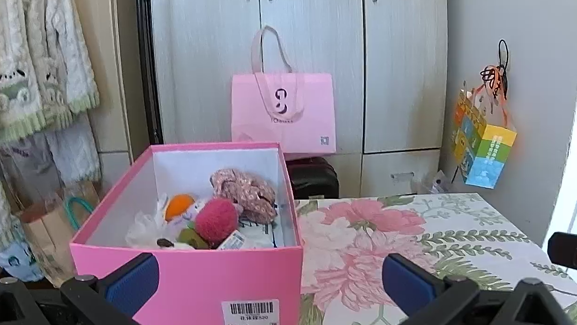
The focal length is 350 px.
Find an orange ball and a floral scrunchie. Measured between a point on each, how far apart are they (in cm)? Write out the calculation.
Orange ball: at (179, 205), depth ≈ 50.8 cm
Floral scrunchie: at (244, 187), depth ≈ 46.9 cm
Offset across the image ≈ 10.3 cm
Depth offset = 50.8 − 46.9 = 3.9 cm
Straight-line distance = √(offset across the image² + depth offset²) = √(10.3² + 3.9²) = 11.0 cm
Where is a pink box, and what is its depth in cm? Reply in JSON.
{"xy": [188, 293], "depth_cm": 28.6}
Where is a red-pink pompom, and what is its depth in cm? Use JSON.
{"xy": [218, 217], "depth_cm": 41.1}
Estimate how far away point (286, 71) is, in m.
1.127
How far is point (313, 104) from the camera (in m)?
1.058
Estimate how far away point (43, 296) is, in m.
0.081
